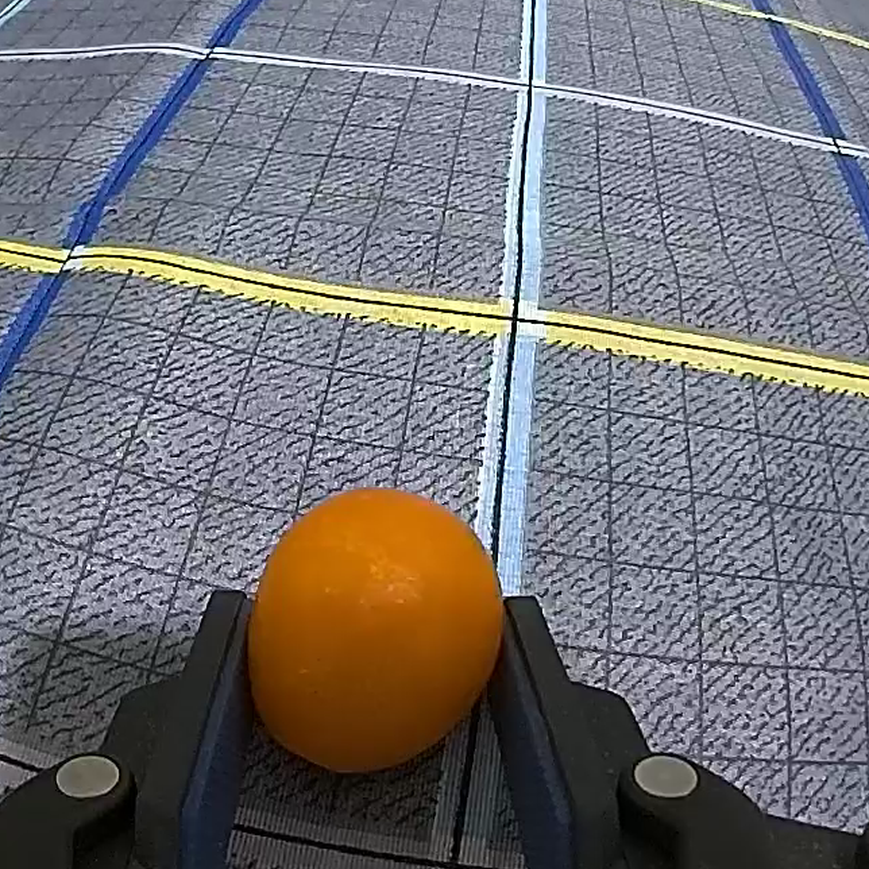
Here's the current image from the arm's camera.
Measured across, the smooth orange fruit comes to 3.2 cm.
